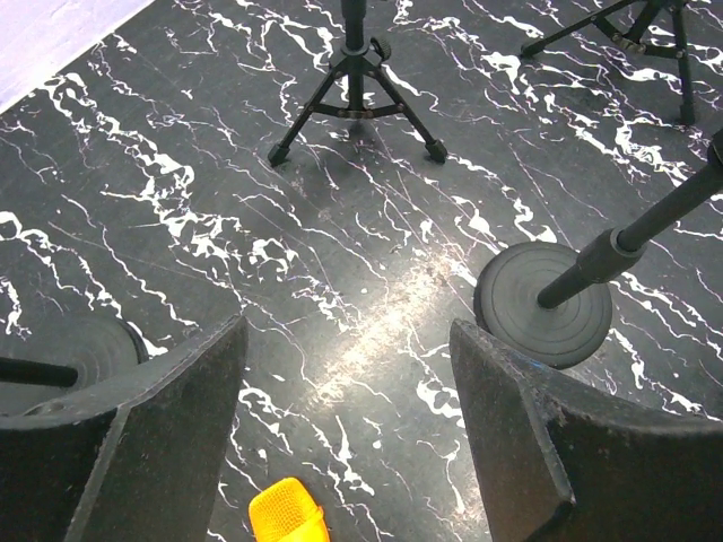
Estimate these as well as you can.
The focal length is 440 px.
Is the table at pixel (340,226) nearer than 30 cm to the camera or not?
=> no
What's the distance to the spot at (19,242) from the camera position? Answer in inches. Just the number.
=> 16.3
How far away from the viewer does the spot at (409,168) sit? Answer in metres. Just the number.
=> 0.424
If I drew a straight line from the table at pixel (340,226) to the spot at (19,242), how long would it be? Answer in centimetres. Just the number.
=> 30.4
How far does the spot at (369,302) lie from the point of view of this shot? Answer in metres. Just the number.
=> 0.384
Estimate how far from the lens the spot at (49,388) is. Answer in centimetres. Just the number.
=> 35.5
